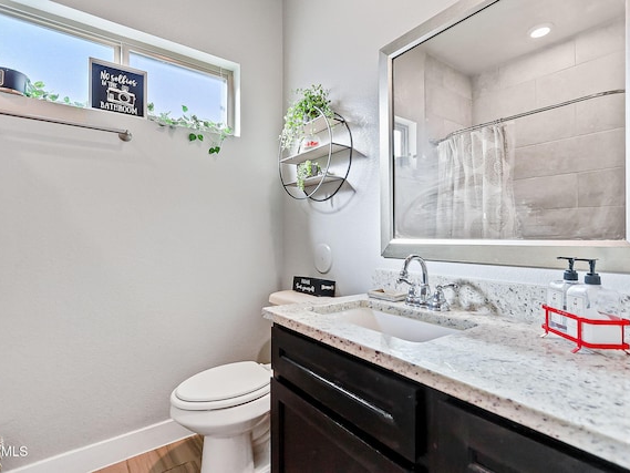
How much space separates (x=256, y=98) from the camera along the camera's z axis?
2.06 m

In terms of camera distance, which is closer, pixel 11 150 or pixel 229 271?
pixel 11 150

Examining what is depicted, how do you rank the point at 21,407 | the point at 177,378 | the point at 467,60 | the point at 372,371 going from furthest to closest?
the point at 177,378 → the point at 21,407 → the point at 467,60 → the point at 372,371

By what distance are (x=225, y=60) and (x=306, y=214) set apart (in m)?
1.05

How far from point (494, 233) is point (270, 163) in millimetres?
1424

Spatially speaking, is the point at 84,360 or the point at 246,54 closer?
the point at 84,360

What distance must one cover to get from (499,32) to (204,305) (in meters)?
1.81

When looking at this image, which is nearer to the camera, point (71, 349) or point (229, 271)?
point (71, 349)

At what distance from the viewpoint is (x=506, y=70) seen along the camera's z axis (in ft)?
3.48

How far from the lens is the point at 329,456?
2.81 ft

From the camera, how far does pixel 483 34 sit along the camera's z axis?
112 centimetres

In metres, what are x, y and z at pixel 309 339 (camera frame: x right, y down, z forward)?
(-0.02, 0.30, 0.96)

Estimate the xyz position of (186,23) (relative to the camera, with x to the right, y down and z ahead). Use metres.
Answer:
(-0.72, -1.20, 1.81)

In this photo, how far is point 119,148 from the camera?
160 centimetres

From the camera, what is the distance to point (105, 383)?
1.57 metres

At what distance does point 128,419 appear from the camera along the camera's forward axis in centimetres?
163

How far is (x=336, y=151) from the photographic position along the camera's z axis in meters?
1.70

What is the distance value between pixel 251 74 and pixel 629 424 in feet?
7.23

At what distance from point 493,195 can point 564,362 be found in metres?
0.59

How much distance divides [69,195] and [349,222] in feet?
4.38

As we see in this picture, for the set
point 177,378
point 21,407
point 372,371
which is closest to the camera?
point 372,371

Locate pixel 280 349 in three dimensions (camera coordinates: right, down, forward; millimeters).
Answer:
(-114, 371, 1068)

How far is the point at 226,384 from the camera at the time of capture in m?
1.42
